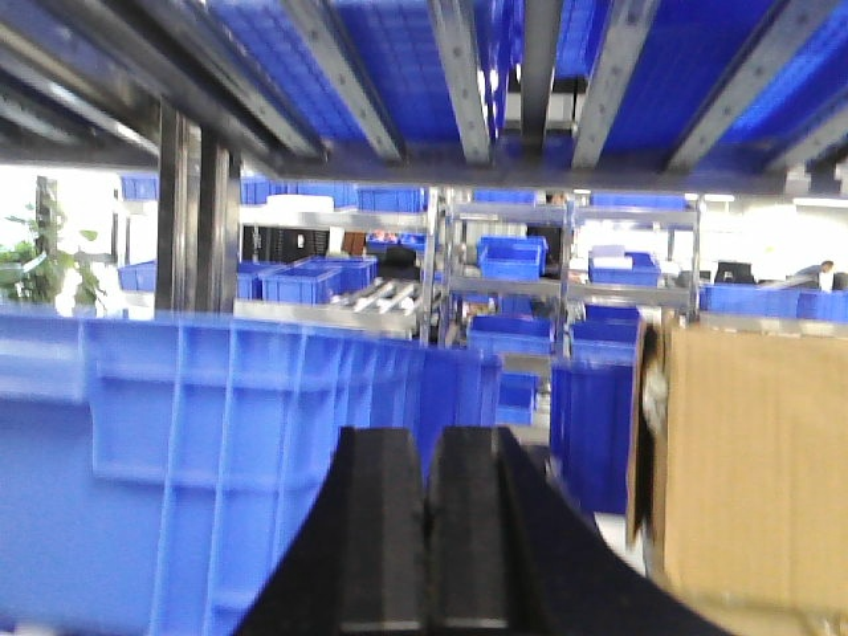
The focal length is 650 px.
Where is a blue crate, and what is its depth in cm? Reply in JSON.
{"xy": [168, 443], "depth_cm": 31.3}
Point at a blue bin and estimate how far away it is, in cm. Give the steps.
Pixel: (590, 394)
Endpoints: (586, 512), (593, 364)
Apparent span = √((593 − 586)² + (512 − 364)²) = 148 px
True span ≈ 16.4 cm
Depth = focal length × true span ÷ apparent span = 650 × 16.4 ÷ 148 = 72.0 cm
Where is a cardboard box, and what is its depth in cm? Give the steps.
Pixel: (740, 477)
Endpoints: (736, 597), (744, 333)
Apparent span = √((744 − 736)² + (597 − 333)²) = 264 px
True span ≈ 15.2 cm
Depth = focal length × true span ÷ apparent span = 650 × 15.2 ÷ 264 = 37.4 cm
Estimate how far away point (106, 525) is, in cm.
31.9
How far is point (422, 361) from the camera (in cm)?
71.1
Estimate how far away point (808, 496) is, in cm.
37.0
